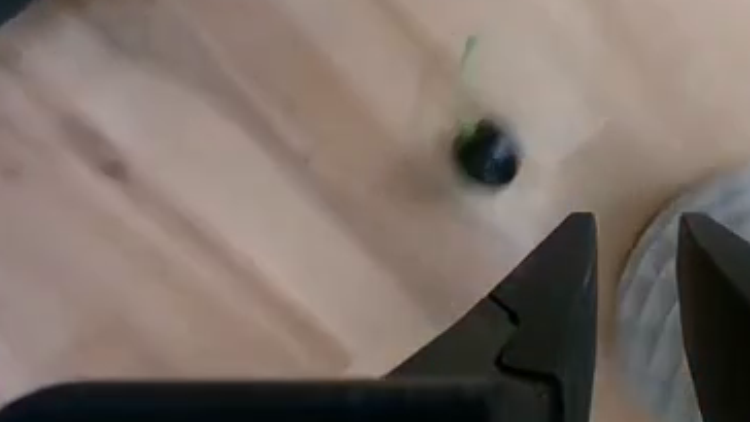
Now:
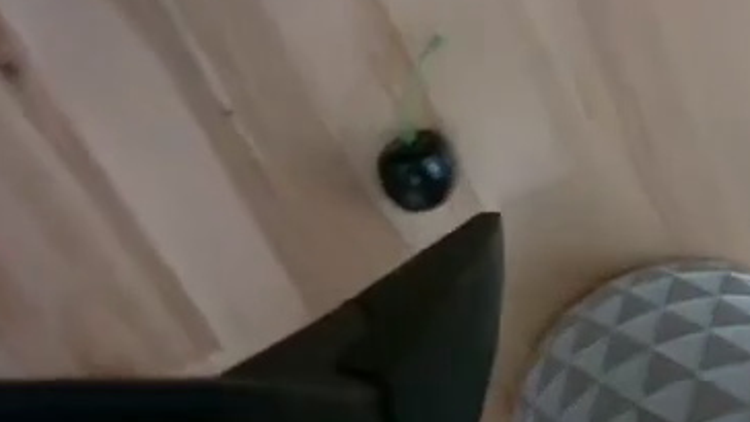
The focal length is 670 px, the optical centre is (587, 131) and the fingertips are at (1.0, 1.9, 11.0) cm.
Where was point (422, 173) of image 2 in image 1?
[491, 157]
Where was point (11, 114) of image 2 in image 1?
[124, 208]
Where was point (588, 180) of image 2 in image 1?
[622, 126]
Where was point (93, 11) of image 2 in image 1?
[174, 100]
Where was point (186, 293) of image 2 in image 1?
[317, 320]
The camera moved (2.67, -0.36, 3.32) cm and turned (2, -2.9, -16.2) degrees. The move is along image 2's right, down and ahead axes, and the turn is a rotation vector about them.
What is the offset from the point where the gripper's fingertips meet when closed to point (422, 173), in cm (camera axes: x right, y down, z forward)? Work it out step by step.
In image 1: (491, 157)
Lens distortion: small
Without the rotation = (491, 157) rotated by (-2, 2.9, 16.2) degrees = (518, 157)
Shift in x = 518 - 422 = 96 px
Pixels from centre = 518 - 587 = -69 px
Depth = (focal length × move right - pixels from centre × move ahead) / shift = (670 × 2.67 - (-69) × 3.32) / 96 = (1788.9 - (-229.08)) / 96 = 2017.98 / 96 = 21.0 cm
Right of the camera = (x - centre x) × depth / focal length = (422 - 587) × 21.0 / 670 = -5.2 cm
Down from the camera = (y - centre y) × depth / focal length = (173 - 131) × 21.0 / 670 = 1.3 cm
Offset = (right, down, depth) - fingertips = (-5.2, 1.3, 21.0) - (1.0, 1.9, 11.0) = (-6.2, -0.6, 10.0) cm
Between the fingers? no
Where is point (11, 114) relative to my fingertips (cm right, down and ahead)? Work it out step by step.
In image 1: (124, 208)
Lens distortion: small
Without the rotation = (124, 208) rotated by (-2, 2.9, 16.2) degrees = (165, 105)
Shift in x = 165 - 11 = 154 px
Pixels from centre = 165 - 587 = -422 px
Depth = (focal length × move right - pixels from centre × move ahead) / shift = (670 × 2.67 - (-422) × 3.32) / 154 = (1788.9 - (-1401.04)) / 154 = 3189.94 / 154 = 20.7 cm
Right of the camera ≈ -18.1 cm
Down from the camera ≈ -0.5 cm
Offset = (right, down, depth) - fingertips = (-18.1, -0.5, 20.7) - (1.0, 1.9, 11.0) = (-19.1, -2.4, 9.7) cm
Between the fingers? no
